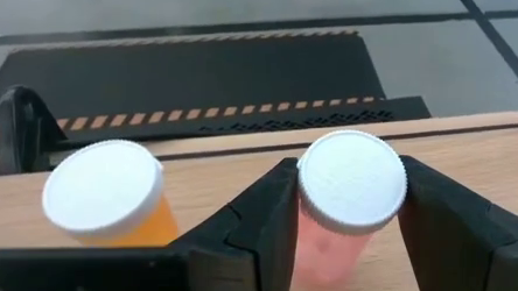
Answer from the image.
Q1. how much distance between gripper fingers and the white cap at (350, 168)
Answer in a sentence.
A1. Measured at the fingertips, my distance to the white cap at (350, 168) is 21 millimeters.

